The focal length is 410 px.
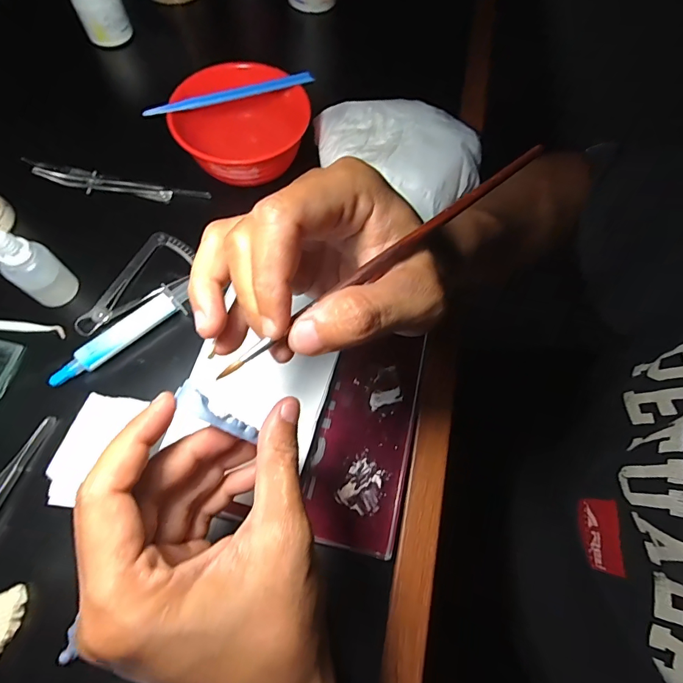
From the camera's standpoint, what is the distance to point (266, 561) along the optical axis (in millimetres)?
159

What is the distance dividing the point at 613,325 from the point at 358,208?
275 millimetres

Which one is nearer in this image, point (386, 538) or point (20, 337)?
point (386, 538)

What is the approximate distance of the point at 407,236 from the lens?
17.4 centimetres

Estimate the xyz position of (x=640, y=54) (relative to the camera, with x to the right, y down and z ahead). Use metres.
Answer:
(0.426, -0.408, 0.580)

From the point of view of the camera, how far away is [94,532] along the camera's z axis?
0.142 m

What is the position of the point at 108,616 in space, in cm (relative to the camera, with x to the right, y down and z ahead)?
(-7.6, 8.9, 13.3)

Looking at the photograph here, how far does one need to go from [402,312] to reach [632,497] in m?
0.220

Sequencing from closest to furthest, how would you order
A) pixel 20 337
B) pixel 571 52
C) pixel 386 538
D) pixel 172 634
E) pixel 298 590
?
pixel 172 634, pixel 298 590, pixel 386 538, pixel 20 337, pixel 571 52

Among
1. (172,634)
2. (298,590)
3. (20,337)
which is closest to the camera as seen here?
(172,634)

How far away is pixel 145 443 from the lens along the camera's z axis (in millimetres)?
162

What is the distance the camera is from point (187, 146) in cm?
30.7

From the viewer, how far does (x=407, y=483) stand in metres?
0.266

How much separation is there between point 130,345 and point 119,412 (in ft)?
0.157

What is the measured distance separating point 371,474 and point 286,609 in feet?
0.380

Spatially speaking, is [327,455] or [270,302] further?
[327,455]

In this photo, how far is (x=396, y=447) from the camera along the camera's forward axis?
0.271 meters

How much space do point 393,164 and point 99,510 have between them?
29.9 centimetres

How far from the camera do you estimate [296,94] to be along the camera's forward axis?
0.337 metres

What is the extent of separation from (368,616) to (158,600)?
0.191m

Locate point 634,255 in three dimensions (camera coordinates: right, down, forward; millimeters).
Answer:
(222, -65, 309)

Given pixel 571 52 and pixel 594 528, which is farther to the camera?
pixel 571 52

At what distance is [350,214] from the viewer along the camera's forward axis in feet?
0.545
